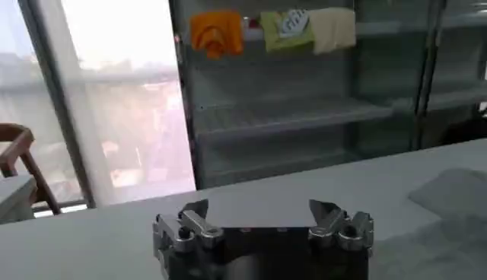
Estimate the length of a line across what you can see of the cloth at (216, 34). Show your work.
True span ~ 17.9 cm
Opposite edges: (191, 36), (241, 33)
Apparent span = sqrt((241 - 191)**2 + (36 - 33)**2) = 50 px
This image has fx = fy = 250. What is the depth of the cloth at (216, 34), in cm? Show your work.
Depth = focal length * true span / apparent span = 250 * 17.9 / 50 = 89.5 cm
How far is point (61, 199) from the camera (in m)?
1.59
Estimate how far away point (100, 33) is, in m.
1.32
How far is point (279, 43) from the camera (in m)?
0.92
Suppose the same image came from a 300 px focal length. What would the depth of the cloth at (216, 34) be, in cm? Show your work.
Depth = focal length * true span / apparent span = 300 * 17.9 / 50 = 107.4 cm
